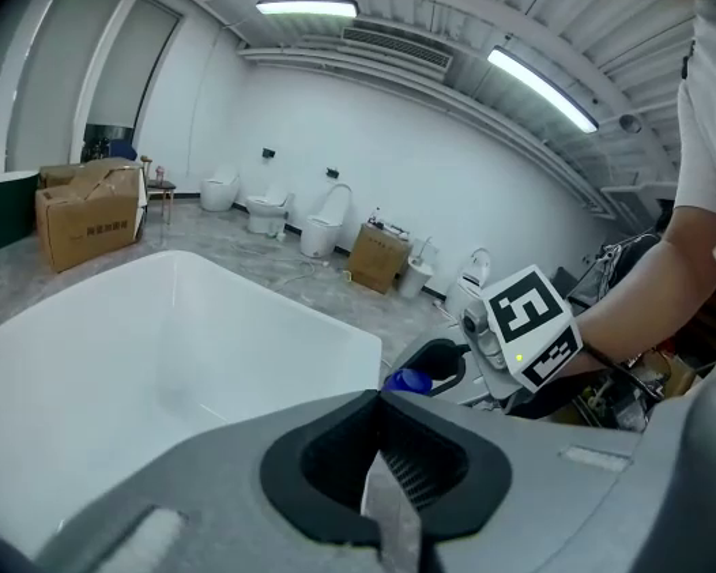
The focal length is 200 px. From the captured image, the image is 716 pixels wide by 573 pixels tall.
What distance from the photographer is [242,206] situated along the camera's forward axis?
3215mm

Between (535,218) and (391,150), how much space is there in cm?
244.0

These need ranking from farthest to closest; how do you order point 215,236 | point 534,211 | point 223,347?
point 534,211
point 215,236
point 223,347

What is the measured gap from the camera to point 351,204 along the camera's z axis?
2.958m

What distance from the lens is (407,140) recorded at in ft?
8.285

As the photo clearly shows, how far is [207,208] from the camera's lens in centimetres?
269.7

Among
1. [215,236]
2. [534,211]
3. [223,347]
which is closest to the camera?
[223,347]

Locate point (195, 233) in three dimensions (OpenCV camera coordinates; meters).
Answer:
(-1.812, -0.600, 1.960)

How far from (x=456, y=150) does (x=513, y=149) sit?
91.1 cm

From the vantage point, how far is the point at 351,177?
2.830 metres

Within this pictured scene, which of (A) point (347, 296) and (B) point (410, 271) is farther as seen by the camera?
(B) point (410, 271)

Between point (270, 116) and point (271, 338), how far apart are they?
376.2 centimetres

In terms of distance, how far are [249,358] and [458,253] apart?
3.073 metres

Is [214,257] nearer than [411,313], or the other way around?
[214,257]

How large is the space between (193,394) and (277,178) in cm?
329.3

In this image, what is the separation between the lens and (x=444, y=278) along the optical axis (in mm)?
3073

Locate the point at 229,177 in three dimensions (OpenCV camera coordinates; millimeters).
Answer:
(-2077, -1755, 2846)

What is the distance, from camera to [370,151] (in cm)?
266.2

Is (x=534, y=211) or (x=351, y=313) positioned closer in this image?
(x=351, y=313)

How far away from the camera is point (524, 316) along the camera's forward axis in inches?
5.23

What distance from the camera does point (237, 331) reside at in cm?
56.1

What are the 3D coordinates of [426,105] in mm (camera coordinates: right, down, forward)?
(922, -2569, 2281)

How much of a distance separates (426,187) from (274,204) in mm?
2126
